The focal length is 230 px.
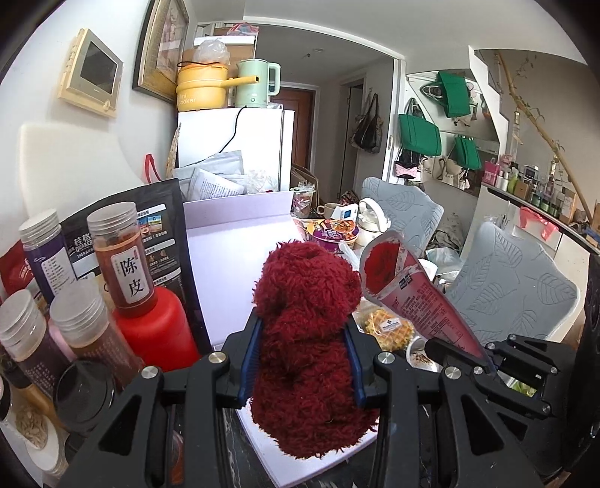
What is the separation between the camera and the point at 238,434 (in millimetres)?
232

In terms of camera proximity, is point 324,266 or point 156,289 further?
point 156,289

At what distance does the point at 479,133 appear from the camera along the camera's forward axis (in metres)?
1.75

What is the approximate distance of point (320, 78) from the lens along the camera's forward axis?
2.65 metres

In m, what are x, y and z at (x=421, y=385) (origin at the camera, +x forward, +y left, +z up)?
(0.064, -0.044, -0.047)

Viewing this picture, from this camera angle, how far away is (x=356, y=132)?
6.734ft

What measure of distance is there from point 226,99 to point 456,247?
2023 mm

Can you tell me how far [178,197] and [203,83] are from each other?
71.0 cm

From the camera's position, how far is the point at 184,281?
34.7 centimetres

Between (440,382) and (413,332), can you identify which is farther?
(413,332)

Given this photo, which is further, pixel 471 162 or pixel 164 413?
pixel 471 162

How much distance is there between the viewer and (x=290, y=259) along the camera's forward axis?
4.07 inches

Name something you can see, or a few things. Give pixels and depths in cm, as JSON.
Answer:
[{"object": "wrapped rose", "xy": [408, 296], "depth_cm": 16.0}, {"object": "fuzzy dark red plush toy", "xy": [306, 337], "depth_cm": 8.9}, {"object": "red bottle", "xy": [157, 333], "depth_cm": 20.7}]

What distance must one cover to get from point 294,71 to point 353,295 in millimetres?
3392

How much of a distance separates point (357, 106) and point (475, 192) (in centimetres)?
180.8

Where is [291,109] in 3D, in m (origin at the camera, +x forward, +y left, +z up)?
(3.296, 0.122, 2.408)

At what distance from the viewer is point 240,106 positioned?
0.83m

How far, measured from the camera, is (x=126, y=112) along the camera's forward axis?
0.41 m
